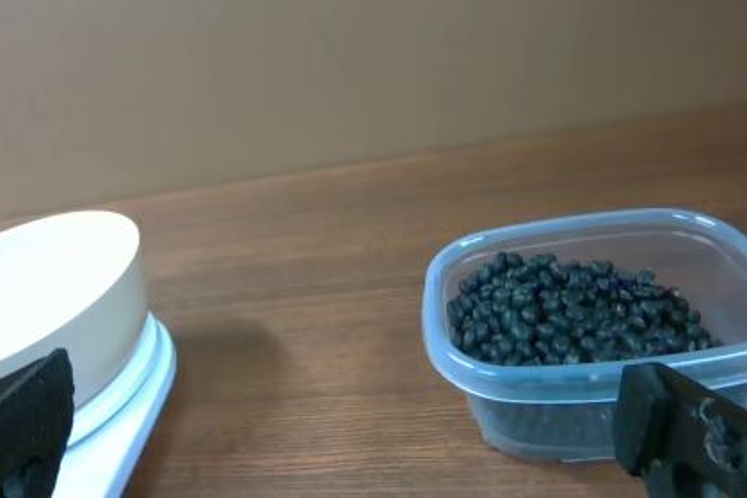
Would the scale located at x=116, y=418 have to shift to the right or to the left to be centred horizontally in the shot?
right
which direction should the gripper slide sideways so it gets farther from the bowl located at x=36, y=292?
right
The bowl located at x=36, y=292 is the goal: which vertical direction on screen gets the scale located at x=116, y=418 there?
up
